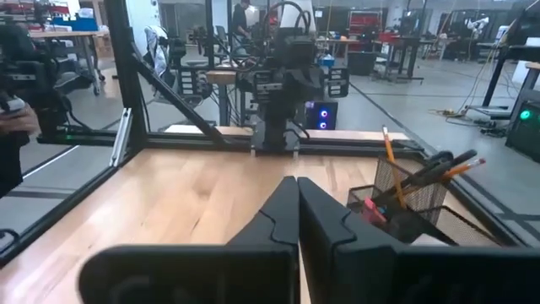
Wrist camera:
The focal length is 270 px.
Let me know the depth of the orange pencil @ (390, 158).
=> 0.47m
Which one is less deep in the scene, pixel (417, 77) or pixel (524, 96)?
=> pixel (524, 96)
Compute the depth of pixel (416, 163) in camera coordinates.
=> 0.67m
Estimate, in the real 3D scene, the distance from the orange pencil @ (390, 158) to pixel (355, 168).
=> 0.18m
